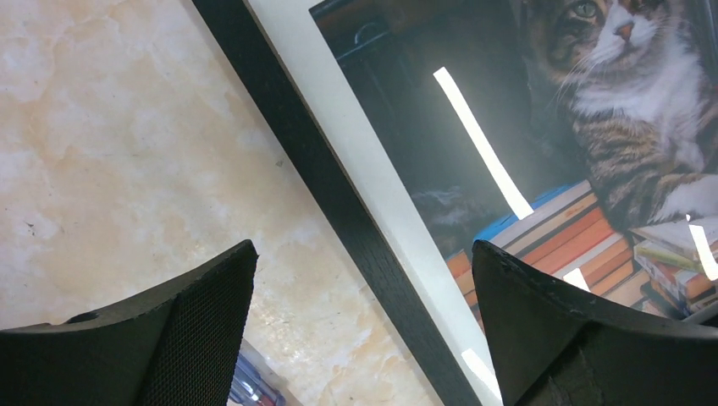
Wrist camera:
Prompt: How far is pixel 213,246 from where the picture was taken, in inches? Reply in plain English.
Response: The distance between the lens and pixel 213,246 is 8.3 inches.

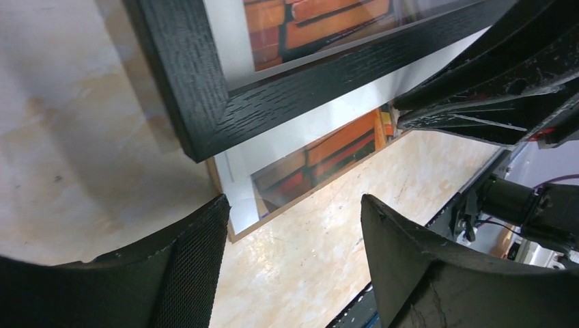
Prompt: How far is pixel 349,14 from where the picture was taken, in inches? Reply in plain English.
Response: The distance between the lens and pixel 349,14 is 6.6 inches.

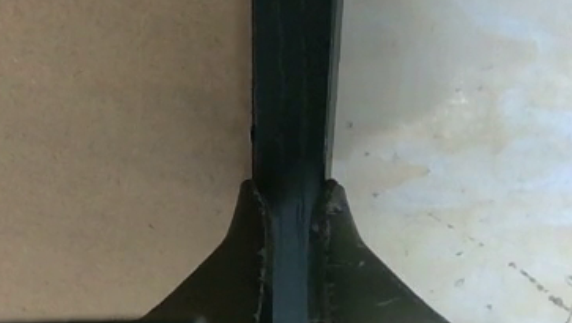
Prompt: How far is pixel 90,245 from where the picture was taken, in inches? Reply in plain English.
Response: The distance between the lens and pixel 90,245 is 7.4 inches.

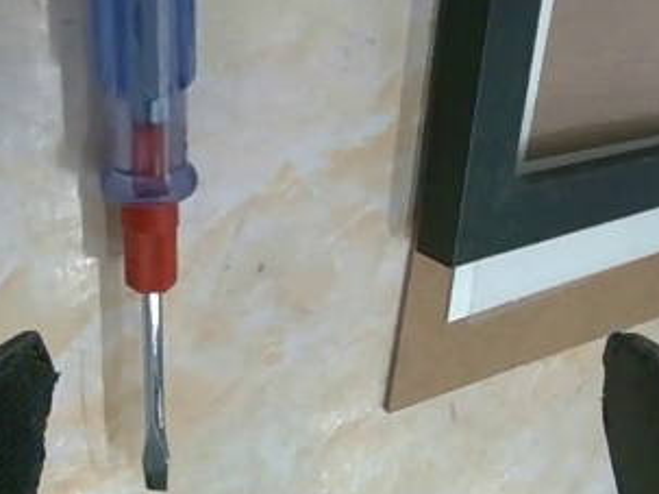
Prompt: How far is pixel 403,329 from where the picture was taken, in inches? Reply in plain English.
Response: The distance between the lens and pixel 403,329 is 11.4 inches.

